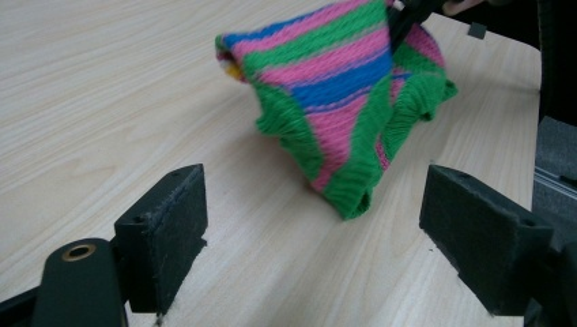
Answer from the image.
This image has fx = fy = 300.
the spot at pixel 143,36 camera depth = 29 cm
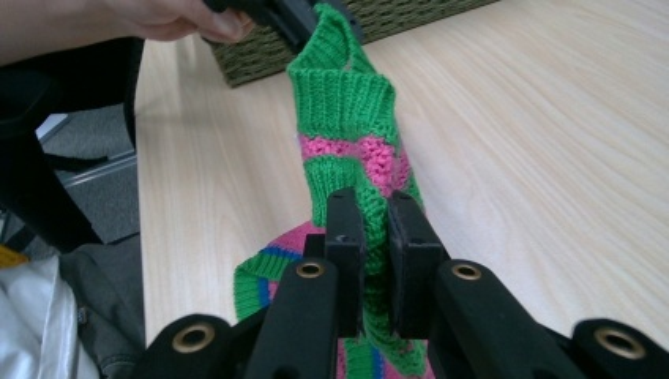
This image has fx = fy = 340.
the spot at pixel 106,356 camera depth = 31 cm
